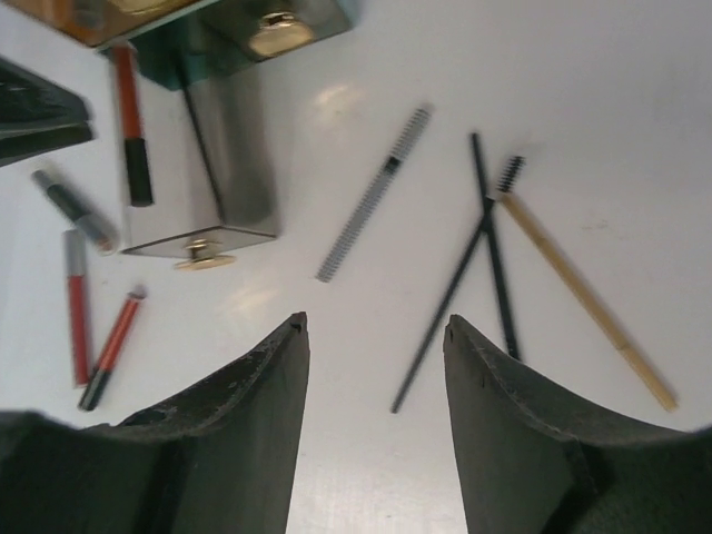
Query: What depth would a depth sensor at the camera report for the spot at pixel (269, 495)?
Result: 3.9 inches
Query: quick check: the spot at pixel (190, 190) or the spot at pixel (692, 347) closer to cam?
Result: The spot at pixel (692, 347)
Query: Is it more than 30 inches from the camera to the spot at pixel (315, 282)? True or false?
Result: False
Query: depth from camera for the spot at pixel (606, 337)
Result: 10.2 inches
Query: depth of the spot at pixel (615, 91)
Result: 10.5 inches
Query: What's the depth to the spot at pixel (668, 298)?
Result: 9.8 inches
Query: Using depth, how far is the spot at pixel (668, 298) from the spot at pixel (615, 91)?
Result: 4.8 inches
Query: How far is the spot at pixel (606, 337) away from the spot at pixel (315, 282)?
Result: 7.3 inches
